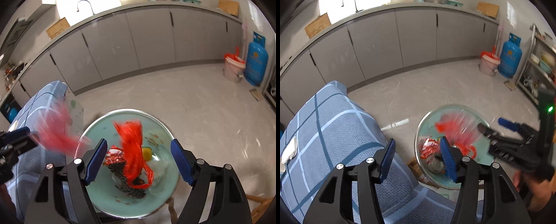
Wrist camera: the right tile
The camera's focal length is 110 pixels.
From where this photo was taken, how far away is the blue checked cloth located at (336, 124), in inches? 6.7
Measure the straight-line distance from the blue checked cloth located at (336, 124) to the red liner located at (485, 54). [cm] 147.3
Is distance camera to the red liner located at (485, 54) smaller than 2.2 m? yes
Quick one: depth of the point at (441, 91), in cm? 93.3
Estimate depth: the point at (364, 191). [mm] 43
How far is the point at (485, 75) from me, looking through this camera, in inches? 42.5
